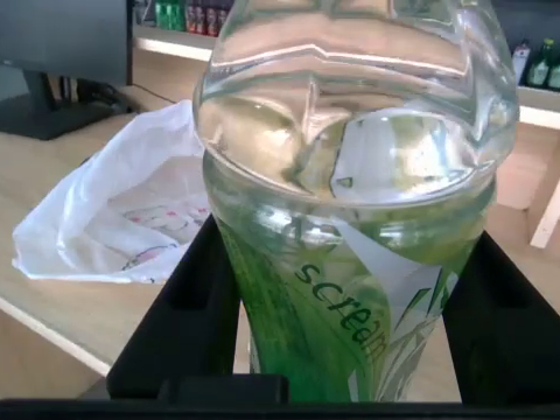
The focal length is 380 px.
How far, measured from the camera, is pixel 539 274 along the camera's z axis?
1.425ft

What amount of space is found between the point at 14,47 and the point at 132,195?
457 mm

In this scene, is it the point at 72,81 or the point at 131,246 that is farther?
the point at 72,81

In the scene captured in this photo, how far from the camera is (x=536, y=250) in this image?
47.8 cm

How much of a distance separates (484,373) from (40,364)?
1352 millimetres

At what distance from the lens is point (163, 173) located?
23.51 inches

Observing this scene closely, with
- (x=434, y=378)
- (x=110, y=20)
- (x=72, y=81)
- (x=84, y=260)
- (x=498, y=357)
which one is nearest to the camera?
(x=498, y=357)

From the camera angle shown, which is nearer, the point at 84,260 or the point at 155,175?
the point at 84,260

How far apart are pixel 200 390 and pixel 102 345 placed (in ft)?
1.082

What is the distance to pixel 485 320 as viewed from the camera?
3.03 inches

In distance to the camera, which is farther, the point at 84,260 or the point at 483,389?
the point at 84,260

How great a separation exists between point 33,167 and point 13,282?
29.2 cm

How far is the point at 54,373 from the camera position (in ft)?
3.901

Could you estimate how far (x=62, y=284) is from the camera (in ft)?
1.346

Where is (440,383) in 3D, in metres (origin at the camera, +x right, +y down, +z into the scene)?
(0.135, 0.146, 0.315)

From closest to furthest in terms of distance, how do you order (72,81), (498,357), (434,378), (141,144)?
(498,357)
(434,378)
(141,144)
(72,81)

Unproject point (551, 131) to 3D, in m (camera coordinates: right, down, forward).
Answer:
(0.373, -0.109, 0.502)

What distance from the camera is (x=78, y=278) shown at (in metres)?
0.379

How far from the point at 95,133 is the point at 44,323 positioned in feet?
1.626

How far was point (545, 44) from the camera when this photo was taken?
5.043 ft

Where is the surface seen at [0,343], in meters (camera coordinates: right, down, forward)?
(-0.715, 0.343, 1.042)

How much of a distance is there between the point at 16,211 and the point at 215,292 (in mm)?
550

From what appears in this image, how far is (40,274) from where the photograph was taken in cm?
38.2
